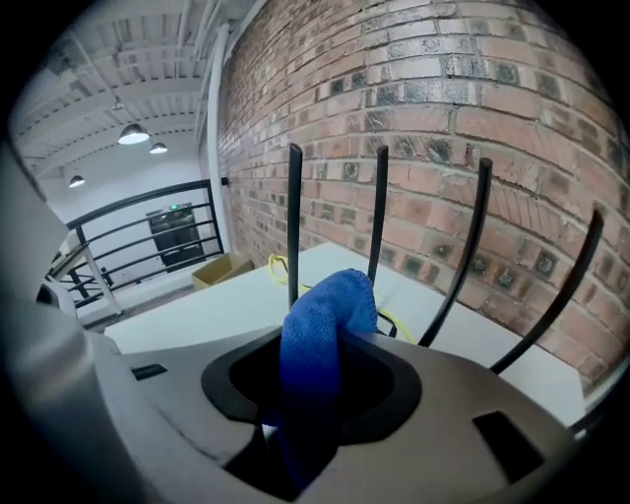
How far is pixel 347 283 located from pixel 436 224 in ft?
0.85

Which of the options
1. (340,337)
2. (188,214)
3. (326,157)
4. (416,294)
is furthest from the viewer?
(188,214)

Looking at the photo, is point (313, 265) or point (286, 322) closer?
point (286, 322)

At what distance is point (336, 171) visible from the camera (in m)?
0.39

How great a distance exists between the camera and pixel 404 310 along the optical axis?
23.3 centimetres

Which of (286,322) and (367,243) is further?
(367,243)

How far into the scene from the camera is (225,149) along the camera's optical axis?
45.72 inches

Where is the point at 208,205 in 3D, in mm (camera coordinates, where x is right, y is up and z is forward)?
(-1076, 465, 1286)

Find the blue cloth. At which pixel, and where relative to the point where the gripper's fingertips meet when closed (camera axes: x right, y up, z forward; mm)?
(325, 325), offset (14, 3, -14)

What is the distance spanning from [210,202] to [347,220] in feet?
4.88

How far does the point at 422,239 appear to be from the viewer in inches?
10.77

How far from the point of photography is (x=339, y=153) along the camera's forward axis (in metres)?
0.36

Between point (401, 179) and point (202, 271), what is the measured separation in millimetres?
1432

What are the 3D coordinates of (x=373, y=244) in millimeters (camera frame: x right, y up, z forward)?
(62, 7, 150)

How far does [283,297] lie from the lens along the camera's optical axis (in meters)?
0.26

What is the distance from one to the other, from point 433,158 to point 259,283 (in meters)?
0.42

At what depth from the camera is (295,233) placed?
13.3cm

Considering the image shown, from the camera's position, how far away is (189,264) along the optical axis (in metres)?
1.40
